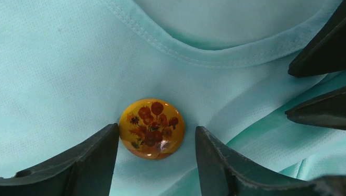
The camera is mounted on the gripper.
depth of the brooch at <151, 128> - 14.5cm.
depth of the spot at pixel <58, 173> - 7.1cm.
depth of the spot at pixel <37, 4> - 12.2cm.
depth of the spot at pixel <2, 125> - 14.7cm.
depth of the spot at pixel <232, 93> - 14.8cm.
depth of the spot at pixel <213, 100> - 14.9cm.
